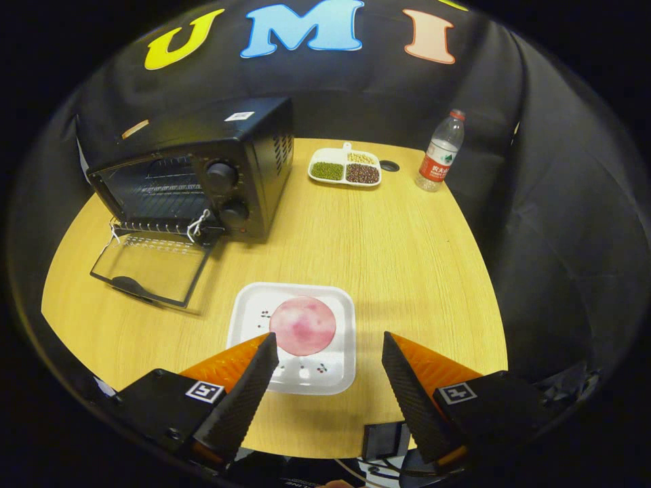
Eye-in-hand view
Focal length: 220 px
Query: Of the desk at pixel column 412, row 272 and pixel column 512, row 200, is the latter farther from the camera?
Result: yes
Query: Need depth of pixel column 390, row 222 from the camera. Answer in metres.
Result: roughly 0.374 m
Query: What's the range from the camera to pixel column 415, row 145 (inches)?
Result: roughly 24.4 in
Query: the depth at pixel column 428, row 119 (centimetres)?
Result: roughly 53.0 cm
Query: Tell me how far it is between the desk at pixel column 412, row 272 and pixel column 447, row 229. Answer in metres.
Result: roughly 0.149 m
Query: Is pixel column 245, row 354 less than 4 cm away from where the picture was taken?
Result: no
